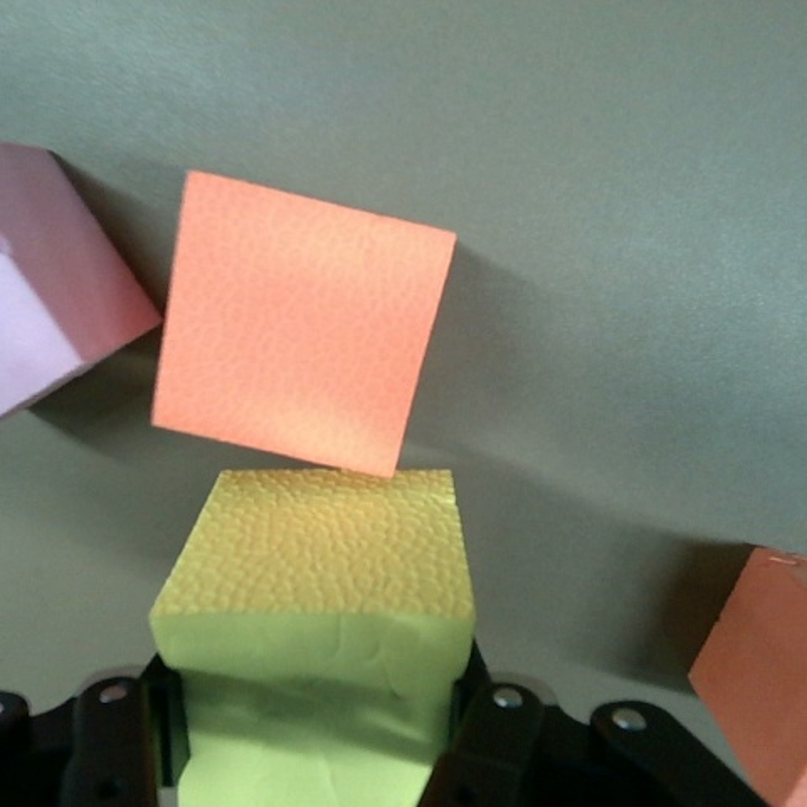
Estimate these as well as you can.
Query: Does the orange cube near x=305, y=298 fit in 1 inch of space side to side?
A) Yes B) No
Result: B
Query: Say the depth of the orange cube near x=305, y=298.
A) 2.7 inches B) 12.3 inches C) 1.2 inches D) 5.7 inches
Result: D
